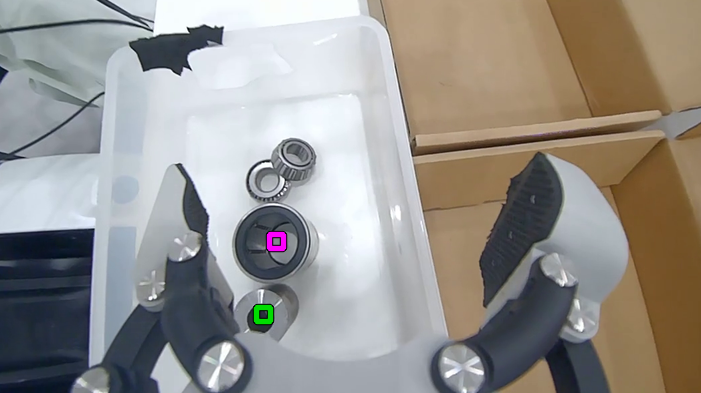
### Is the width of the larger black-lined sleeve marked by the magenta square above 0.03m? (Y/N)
Y

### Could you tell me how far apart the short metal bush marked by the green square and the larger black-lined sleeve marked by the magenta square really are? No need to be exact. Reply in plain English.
That's roughly 0.05m.

